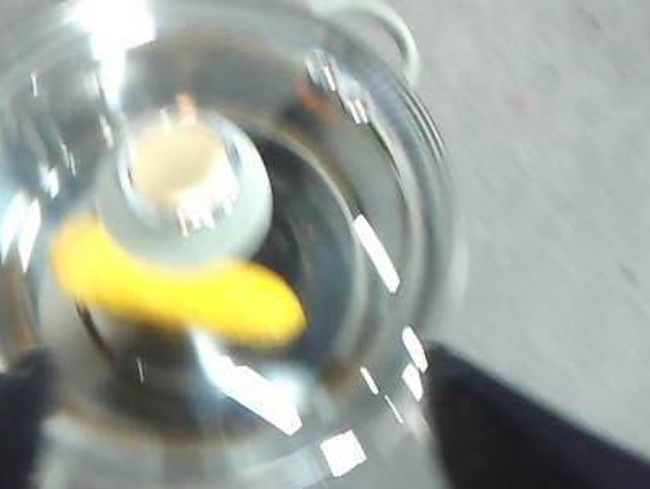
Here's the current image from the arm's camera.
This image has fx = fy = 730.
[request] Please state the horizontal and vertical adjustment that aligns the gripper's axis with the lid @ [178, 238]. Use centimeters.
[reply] 2.3cm left and 3.4cm down.
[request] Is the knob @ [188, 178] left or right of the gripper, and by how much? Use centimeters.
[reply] 1.8cm left.
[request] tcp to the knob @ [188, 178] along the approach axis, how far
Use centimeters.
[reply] 14.9cm.
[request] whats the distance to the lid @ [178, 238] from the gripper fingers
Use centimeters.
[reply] 15.4cm.
